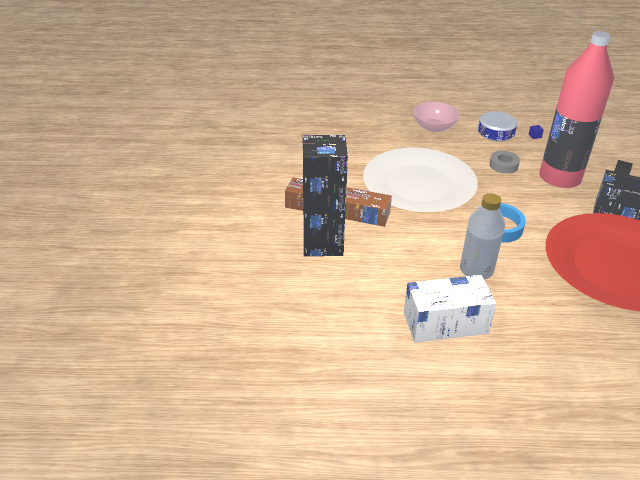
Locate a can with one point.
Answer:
(497, 126)

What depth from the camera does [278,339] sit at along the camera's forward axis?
1.049 metres

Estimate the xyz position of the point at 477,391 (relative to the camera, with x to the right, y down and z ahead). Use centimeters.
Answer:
(23.1, 22.2, 97.5)

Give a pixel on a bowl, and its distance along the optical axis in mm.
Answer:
(436, 116), 1586 mm

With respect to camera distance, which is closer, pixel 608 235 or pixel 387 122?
pixel 608 235

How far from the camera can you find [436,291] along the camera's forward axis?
3.401 feet

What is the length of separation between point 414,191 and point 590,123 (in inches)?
14.16

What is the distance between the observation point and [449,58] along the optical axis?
1.856 meters

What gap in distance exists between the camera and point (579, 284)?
1131mm

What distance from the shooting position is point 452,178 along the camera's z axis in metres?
1.390

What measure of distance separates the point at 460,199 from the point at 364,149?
27.3cm

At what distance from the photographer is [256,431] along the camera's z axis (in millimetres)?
919

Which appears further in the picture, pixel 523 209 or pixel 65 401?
pixel 523 209

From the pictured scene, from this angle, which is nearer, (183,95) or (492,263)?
(492,263)

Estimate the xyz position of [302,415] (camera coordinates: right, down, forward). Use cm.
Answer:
(-2.5, 24.8, 94.0)

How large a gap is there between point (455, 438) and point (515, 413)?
0.331 ft

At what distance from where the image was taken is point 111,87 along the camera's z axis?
5.582ft

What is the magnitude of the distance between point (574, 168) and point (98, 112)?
1.092 m

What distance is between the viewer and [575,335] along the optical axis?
1.062m
